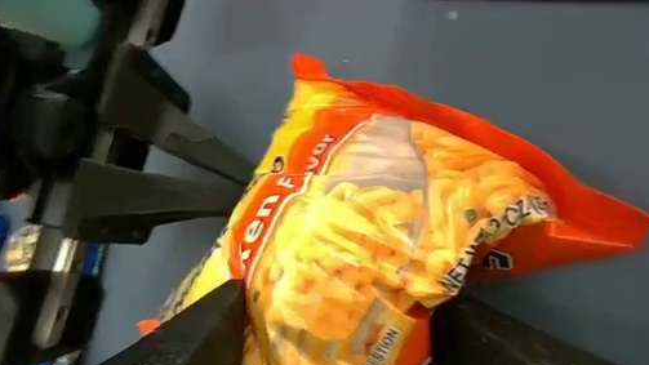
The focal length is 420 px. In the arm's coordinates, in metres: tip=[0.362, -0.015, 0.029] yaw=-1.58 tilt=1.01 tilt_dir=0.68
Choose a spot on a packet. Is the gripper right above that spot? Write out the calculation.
Packet: at (403, 200)
Spot straight below the gripper: (343, 300)
Error right in the image ≈ 0.026 m
Error up in the image ≈ 0.016 m
Image right, in the arm's axes = (cos(yaw), sin(yaw)) = (cos(-1.58), sin(-1.58)) = (-0.009, -1.000)
Image up, in the arm's axes = (-sin(yaw), cos(yaw)) = (1.000, -0.009)
Move = error right × image right + error up × image up = 0.026 × (-0.009, -1.000) + 0.016 × (1.000, -0.009) = (0.016, -0.026) m
New position = tip + move = (0.362, -0.015) + (0.016, -0.026) = (0.378, -0.041) m
Length of the move = √(0.016² + (-0.026)²) = 0.031 m
Lined up (within 0.02 m)? 0.031 ≥ 0.02, so no
